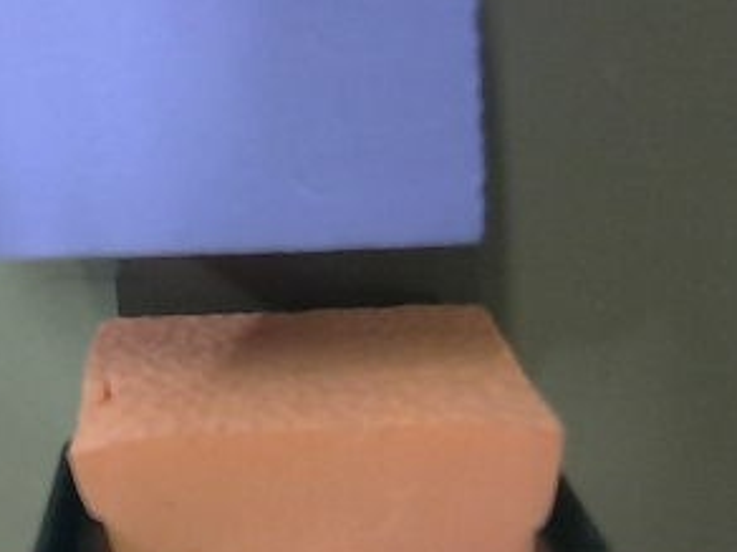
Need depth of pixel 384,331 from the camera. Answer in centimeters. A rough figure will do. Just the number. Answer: 16
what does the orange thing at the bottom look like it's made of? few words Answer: Foam or a similar soft material
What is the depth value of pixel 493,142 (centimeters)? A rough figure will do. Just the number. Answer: 18
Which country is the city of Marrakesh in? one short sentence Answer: Marrakesh is in Morocco.
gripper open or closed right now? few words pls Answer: Looks open, around the orange block
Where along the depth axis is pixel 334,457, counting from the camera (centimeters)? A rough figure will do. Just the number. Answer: 13
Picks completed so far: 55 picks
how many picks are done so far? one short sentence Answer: 55 picks are done so far.
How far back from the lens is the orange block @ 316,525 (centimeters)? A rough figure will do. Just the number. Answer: 13
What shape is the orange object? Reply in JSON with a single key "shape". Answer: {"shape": "rectangular block"}
